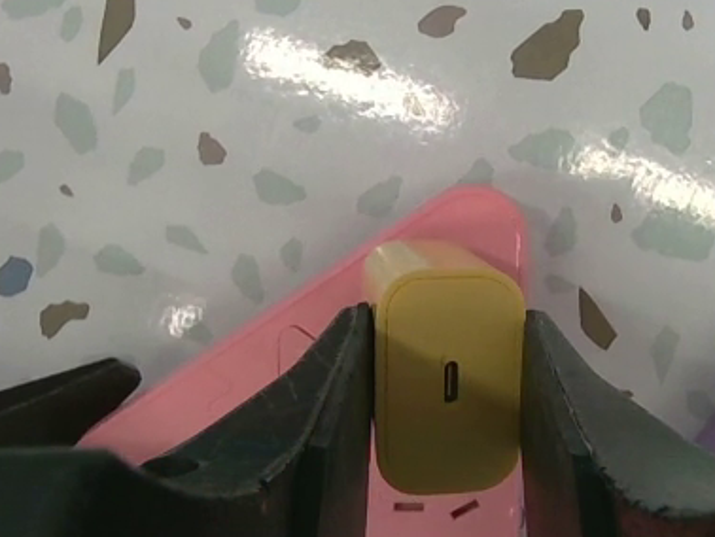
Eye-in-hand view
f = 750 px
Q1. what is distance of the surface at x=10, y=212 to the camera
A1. ~25.9 cm

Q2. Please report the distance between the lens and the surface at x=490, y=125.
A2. ~21.0 cm

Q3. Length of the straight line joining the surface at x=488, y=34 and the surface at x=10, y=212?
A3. ~16.6 cm

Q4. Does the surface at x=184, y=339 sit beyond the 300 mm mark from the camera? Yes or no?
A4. no

